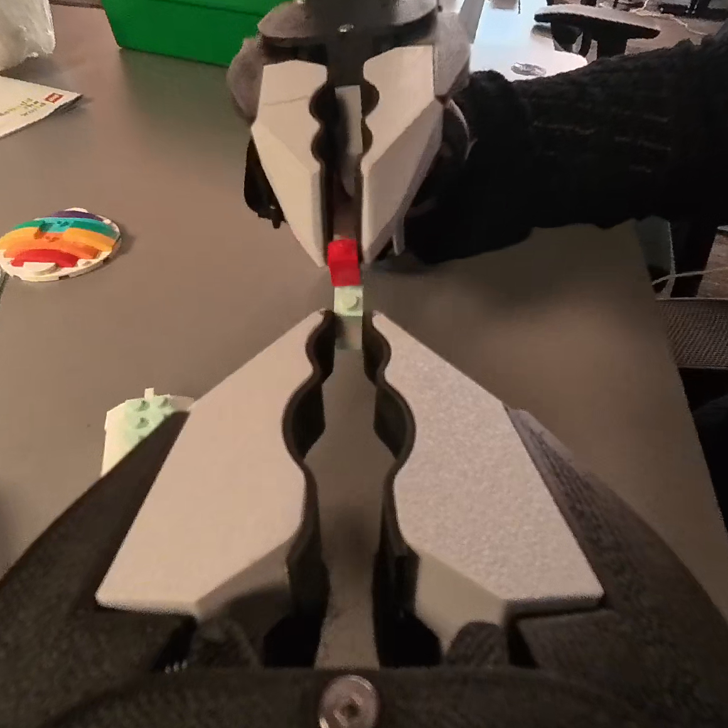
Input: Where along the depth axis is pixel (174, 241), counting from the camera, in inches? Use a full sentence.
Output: Pixel (174, 241) appears at a camera distance of 11.6in.
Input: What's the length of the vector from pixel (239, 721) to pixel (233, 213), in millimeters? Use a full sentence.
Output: As the crow flies, pixel (239, 721) to pixel (233, 213) is 310mm.
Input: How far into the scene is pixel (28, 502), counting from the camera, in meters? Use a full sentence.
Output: Pixel (28, 502) appears at a camera distance of 0.180m.
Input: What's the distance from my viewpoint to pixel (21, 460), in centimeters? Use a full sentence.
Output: From the viewpoint of this photo, pixel (21, 460) is 19.1cm away.
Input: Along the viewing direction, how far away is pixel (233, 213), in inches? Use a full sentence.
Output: The camera sees pixel (233, 213) at a depth of 12.6in.
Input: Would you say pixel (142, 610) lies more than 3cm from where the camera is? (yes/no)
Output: Yes
